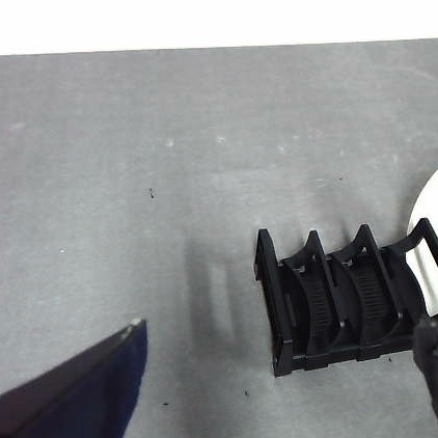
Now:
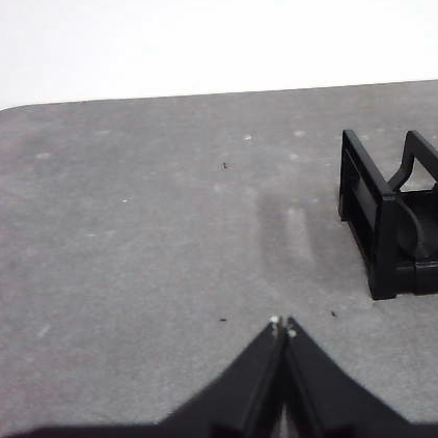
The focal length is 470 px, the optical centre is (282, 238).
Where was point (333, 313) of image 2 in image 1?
[246, 393]
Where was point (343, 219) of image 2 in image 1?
[257, 279]
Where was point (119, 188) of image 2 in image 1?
[54, 230]
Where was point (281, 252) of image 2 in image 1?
[207, 322]
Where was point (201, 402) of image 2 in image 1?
on the gripper
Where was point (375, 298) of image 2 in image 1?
[276, 375]
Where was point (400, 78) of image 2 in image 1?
[321, 37]
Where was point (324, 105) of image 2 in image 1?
[244, 85]
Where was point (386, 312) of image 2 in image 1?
[283, 390]
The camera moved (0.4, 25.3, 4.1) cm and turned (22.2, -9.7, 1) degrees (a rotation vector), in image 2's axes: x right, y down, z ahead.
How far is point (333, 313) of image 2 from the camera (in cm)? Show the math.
Same point in image 1: (246, 393)
Lens distortion: small
With the camera's turn undone = (246, 393) rotated by (-22.2, 9.7, -1) degrees = (333, 640)
Parallax in y = 640 - 313 = 327 px
Pixels from centre = 640 - 238 = 402 px
Depth = (focal length * move down - pixels from centre * move ahead) / parallax = (470 * 25.3 - 402 * 4.1) / 327 = (11891 - 1648.2) / 327 = 10242.8 / 327 = 31.3 cm
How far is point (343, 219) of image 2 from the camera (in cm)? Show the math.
Same point in image 1: (257, 279)
Lens distortion: small
With the camera's turn undone = (257, 279) rotated by (-22.2, 9.7, -1) degrees = (342, 480)
Parallax in y = 480 - 219 = 261 px
Pixels from centre = 480 - 238 = 242 px
Depth = (focal length * move down - pixels from centre * move ahead) / parallax = (470 * 25.3 - 242 * 4.1) / 261 = (11891 - 992.2) / 261 = 10898.8 / 261 = 41.8 cm
